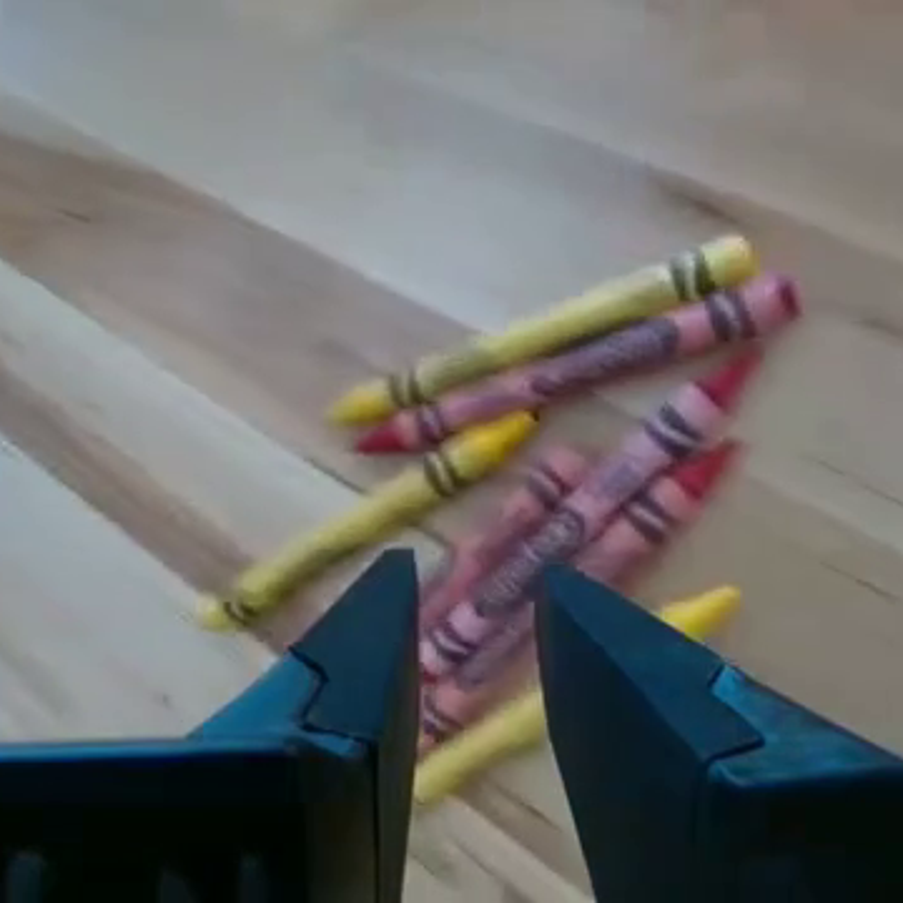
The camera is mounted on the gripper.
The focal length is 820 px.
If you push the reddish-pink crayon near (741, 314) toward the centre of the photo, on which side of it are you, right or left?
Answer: right
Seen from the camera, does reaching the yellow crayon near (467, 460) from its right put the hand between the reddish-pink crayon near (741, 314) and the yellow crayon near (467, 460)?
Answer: yes
